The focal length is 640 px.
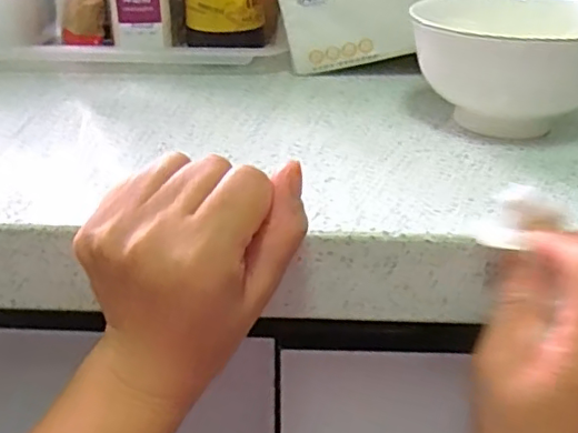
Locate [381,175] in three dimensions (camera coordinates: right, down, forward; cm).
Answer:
(4.9, -2.1, 34.2)

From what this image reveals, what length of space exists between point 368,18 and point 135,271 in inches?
12.14

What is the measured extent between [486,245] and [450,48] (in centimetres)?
14.8

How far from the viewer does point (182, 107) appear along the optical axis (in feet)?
1.433

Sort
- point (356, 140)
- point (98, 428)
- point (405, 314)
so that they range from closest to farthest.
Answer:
point (98, 428)
point (405, 314)
point (356, 140)

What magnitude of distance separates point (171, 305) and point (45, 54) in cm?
32.8

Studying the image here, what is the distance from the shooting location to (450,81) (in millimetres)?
390

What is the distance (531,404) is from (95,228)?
0.188 metres

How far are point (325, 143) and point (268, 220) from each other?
13.7 cm

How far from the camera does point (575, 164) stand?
35.4 centimetres

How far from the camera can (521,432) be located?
25.6cm

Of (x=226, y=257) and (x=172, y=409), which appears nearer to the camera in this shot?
(x=226, y=257)

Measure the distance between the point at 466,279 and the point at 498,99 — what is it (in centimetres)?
14.0

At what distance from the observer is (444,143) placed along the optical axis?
378mm

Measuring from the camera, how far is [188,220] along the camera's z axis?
241mm

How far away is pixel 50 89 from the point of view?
1.561 feet

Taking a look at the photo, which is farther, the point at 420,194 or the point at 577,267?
the point at 420,194

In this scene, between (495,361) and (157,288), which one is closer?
(157,288)

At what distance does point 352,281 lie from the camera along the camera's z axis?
0.298m

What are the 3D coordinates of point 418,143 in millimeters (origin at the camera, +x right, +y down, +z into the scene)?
(76, -43, 380)

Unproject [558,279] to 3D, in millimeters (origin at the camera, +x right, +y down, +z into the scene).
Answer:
(105, 25, 251)

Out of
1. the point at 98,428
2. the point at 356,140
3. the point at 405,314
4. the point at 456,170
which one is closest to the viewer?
the point at 98,428

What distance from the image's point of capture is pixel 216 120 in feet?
1.360
